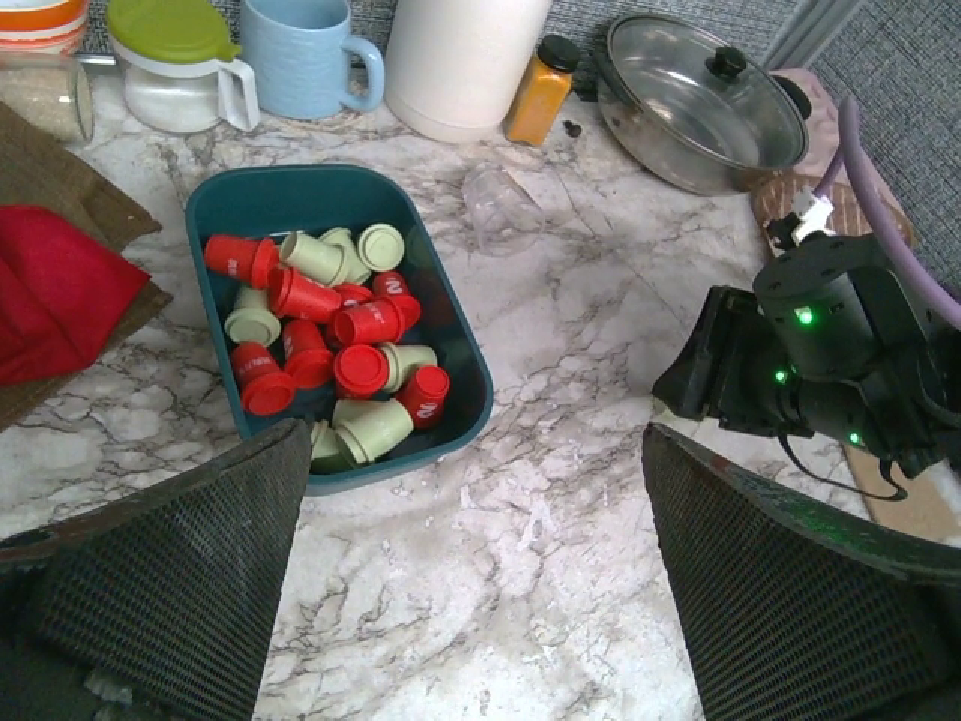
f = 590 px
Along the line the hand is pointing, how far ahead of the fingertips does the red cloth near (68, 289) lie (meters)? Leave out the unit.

0.193

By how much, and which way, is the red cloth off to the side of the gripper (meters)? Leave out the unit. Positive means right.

-0.258

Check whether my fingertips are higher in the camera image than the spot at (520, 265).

no

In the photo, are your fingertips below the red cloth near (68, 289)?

yes

